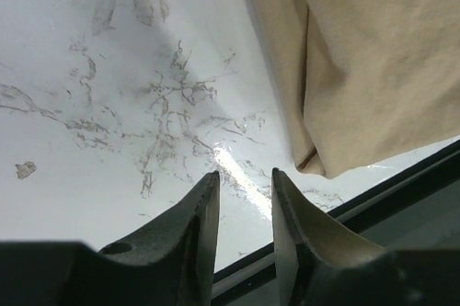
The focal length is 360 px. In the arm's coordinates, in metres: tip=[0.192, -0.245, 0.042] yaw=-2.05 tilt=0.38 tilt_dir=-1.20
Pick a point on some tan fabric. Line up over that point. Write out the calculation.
Tan fabric: pixel (396, 17)
Spot straight below the gripper: (226, 132)
Gap right in the image: about 0.075 m
Gap up in the image: about 0.053 m
Image right, in the arm's axes = (cos(yaw), sin(yaw)) = (cos(-2.05), sin(-2.05)) = (-0.461, -0.887)
Image up, in the arm's axes = (-sin(yaw), cos(yaw)) = (0.887, -0.461)
Move = gap right * image right + gap up * image up = 0.075 * (-0.461, -0.887) + 0.053 * (0.887, -0.461) = (0.012, -0.091) m
Target = tip + move = (0.192, -0.245) + (0.012, -0.091) = (0.204, -0.336) m
Length of the move = sqrt(0.012^2 + (-0.091)^2) = 0.092 m
Already lined up (within 0.02 m)? 0.092 >= 0.02, so no
